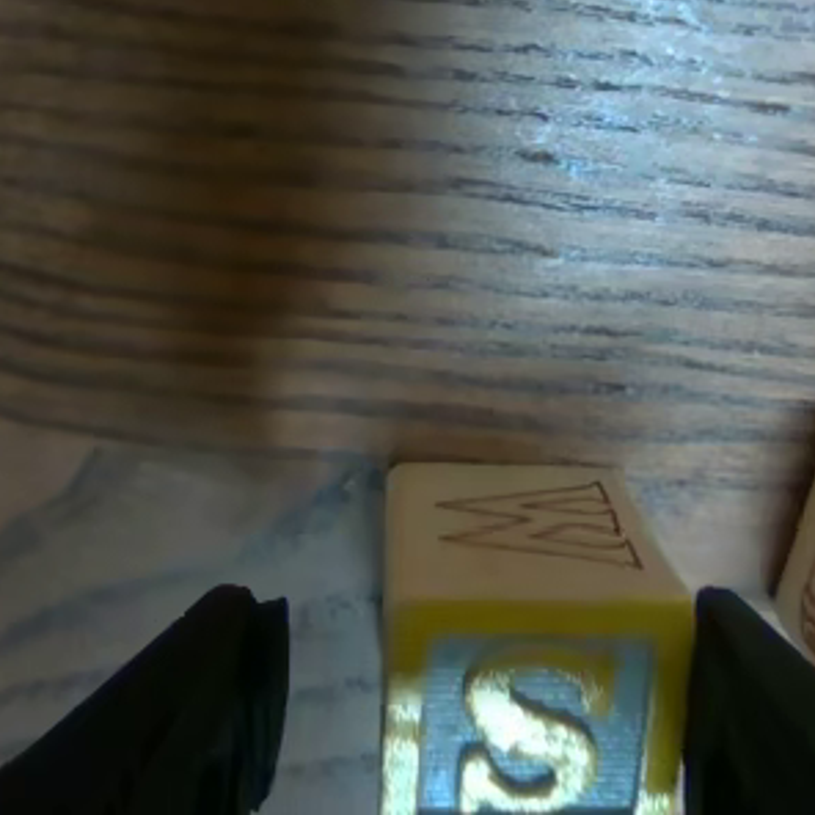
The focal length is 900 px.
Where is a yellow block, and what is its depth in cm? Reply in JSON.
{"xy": [516, 546], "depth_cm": 9.4}
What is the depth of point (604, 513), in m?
0.102
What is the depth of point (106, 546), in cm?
11.5
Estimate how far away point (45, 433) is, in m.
0.111
